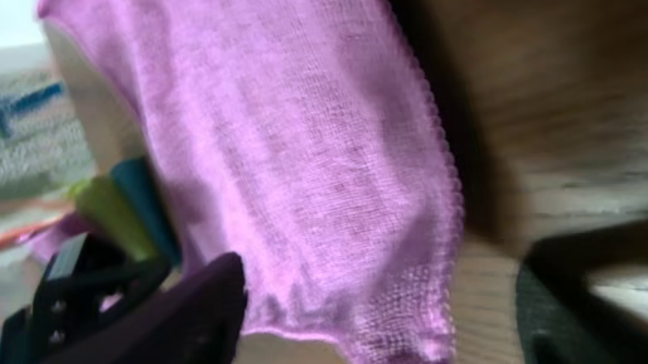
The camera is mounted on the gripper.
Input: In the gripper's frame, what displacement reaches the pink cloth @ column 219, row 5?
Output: left: 2.5 inches / up: 2.0 inches / forward: 3.9 inches
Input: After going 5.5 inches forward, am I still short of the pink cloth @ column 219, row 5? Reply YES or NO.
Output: NO
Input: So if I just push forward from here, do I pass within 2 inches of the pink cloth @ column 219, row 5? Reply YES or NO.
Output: NO
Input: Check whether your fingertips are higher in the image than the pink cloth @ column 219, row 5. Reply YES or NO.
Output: NO
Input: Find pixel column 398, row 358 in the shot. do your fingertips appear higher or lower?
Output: higher
